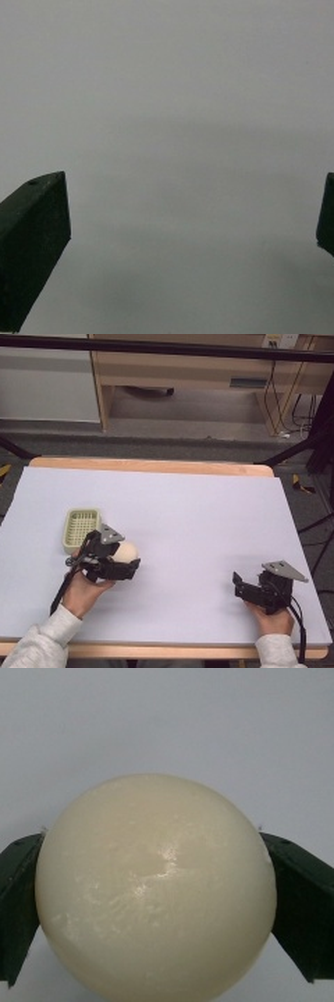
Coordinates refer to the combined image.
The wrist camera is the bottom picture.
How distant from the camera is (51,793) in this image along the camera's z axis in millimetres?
186

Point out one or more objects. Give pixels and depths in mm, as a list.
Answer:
- ball [156,890]: 70 mm

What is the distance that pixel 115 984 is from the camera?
64mm

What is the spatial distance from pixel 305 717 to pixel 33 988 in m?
0.264

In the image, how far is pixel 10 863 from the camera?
72 mm

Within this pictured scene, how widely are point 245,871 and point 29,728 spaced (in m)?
0.197

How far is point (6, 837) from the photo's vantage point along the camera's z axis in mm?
168

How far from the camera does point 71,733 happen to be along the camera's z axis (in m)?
0.211

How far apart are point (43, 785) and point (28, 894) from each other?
132 mm

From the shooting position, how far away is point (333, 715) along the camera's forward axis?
0.847 feet

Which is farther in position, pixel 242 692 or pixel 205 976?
pixel 242 692

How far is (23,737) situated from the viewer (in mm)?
204

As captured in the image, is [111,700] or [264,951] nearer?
[264,951]

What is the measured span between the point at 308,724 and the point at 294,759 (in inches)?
1.58

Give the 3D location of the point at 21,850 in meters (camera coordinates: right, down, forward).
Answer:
(-0.041, 0.004, 0.079)

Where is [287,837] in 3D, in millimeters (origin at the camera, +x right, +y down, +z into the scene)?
(72, 1, 199)

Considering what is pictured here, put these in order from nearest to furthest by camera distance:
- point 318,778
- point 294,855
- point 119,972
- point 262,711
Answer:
1. point 119,972
2. point 294,855
3. point 318,778
4. point 262,711

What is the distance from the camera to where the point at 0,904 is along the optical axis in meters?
0.060
